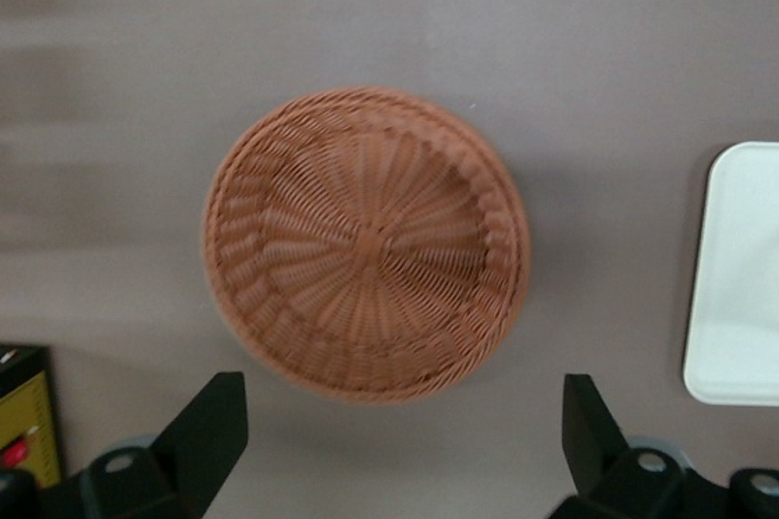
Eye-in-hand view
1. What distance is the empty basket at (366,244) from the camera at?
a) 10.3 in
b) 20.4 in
b
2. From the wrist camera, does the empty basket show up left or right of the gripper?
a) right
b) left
b
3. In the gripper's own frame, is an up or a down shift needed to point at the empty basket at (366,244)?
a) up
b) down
b
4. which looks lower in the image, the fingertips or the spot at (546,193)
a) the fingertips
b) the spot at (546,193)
a
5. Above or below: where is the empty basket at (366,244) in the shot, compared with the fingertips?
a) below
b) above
b
